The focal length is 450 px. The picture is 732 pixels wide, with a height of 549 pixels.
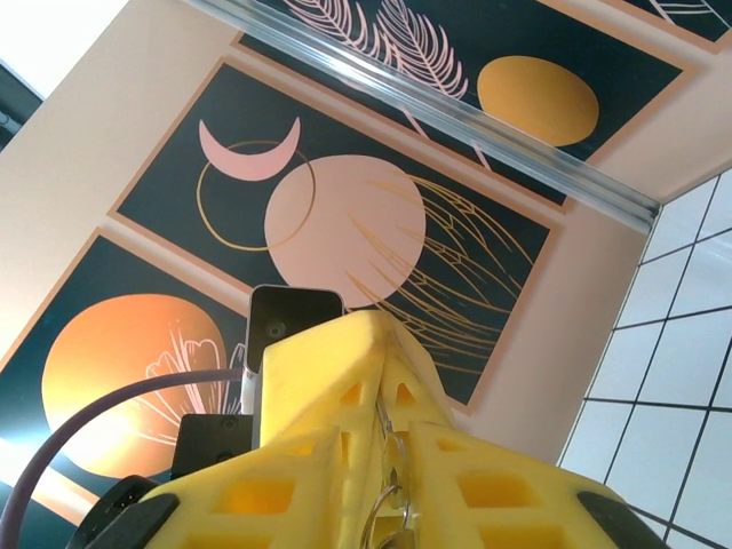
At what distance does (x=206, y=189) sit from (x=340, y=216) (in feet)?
0.715

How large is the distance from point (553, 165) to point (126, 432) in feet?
2.463

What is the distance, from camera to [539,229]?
28.08 inches

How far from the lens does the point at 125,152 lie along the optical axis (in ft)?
2.383

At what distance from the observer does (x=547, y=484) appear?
65 millimetres

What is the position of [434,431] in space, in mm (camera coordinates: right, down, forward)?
(13, 28, 83)

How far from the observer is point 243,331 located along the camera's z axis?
668mm

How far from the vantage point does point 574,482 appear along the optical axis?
0.215ft

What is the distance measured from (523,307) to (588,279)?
114 mm

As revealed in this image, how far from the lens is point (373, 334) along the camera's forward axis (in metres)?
0.103

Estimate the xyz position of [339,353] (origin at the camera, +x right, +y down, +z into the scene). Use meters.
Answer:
(-0.006, 0.017, 0.105)

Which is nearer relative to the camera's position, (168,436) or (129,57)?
(168,436)

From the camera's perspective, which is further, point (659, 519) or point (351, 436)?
point (659, 519)

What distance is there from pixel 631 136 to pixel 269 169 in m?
0.529

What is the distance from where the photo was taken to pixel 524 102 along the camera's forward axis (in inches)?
25.72

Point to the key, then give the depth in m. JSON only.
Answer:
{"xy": [392, 478], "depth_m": 0.106}

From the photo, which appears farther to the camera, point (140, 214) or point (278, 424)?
point (140, 214)

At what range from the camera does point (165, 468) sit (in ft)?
2.039
